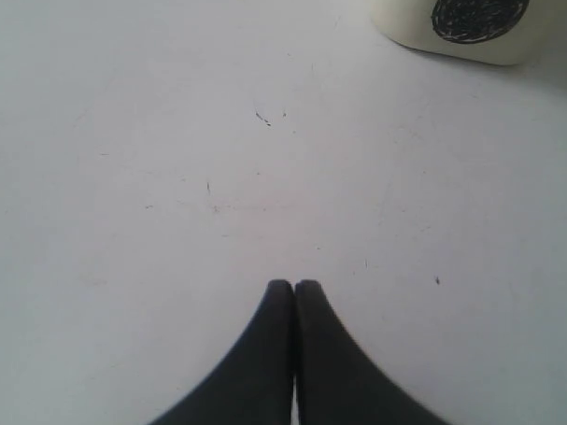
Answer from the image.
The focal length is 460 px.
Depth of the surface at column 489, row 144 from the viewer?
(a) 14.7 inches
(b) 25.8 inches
(a) 14.7 inches
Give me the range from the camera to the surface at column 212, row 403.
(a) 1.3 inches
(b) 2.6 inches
(b) 2.6 inches
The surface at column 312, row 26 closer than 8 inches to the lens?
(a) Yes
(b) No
(b) No
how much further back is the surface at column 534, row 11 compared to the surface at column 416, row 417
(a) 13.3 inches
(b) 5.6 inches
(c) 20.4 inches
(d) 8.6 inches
(a) 13.3 inches
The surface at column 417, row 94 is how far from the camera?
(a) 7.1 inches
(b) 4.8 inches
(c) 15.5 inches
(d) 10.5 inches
(c) 15.5 inches
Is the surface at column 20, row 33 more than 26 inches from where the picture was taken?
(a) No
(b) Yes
(a) No
